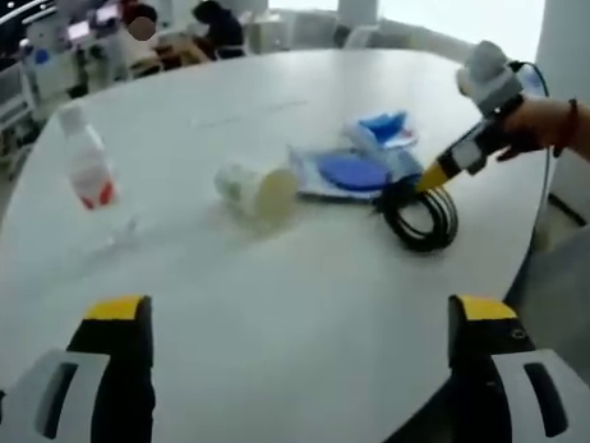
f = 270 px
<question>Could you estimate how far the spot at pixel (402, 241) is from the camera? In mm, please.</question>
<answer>Roughly 307 mm</answer>
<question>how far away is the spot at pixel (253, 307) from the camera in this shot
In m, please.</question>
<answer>Roughly 0.247 m</answer>
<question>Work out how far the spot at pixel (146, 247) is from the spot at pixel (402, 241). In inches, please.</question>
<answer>Roughly 12.0 in</answer>
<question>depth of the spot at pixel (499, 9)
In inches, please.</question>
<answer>Roughly 46.3 in</answer>
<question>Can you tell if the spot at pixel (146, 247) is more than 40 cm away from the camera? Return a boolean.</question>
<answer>False</answer>
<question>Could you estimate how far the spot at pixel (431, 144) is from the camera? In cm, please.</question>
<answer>Roughly 48.5 cm</answer>
